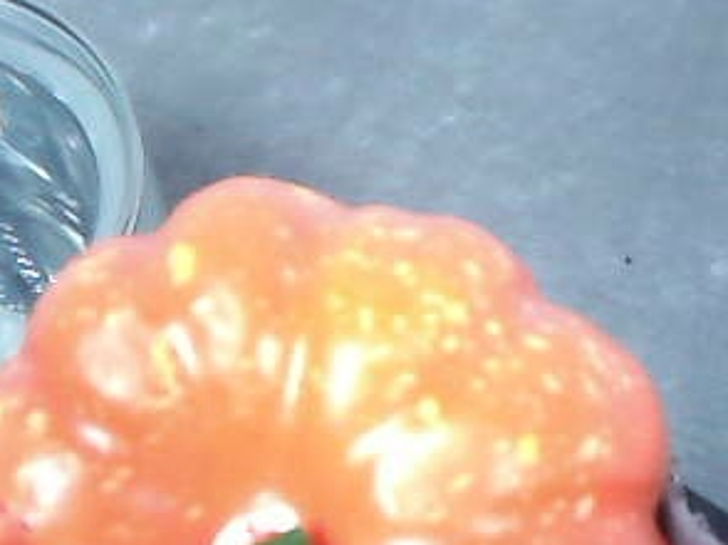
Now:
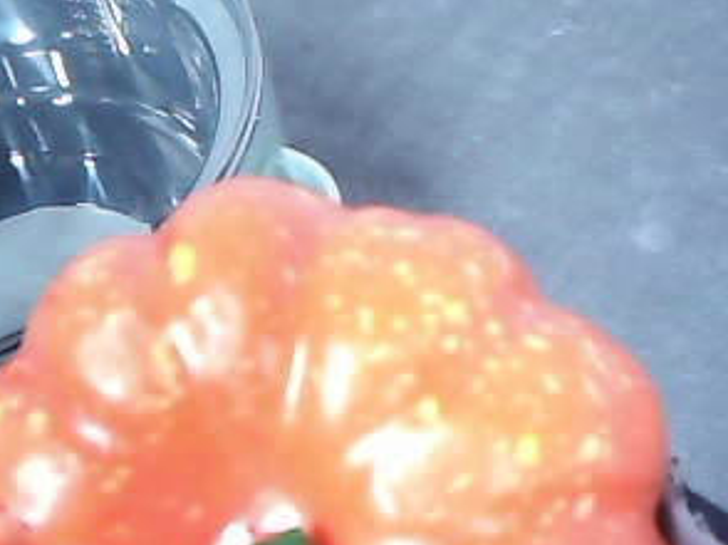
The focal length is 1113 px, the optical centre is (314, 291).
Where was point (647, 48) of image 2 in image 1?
[538, 136]
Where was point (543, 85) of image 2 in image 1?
[436, 173]
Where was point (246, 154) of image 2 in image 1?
hidden
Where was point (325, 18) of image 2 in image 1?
[217, 100]
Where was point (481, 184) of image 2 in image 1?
hidden
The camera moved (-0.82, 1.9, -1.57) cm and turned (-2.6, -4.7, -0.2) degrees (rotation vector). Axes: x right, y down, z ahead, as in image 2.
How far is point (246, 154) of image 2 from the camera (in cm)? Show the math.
Match in image 1: hidden, so can't triangulate
Depth by eye ≈ 36.6 cm
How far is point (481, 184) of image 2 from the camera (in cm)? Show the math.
Match in image 1: hidden, so can't triangulate
Depth by eye ≈ 51.4 cm
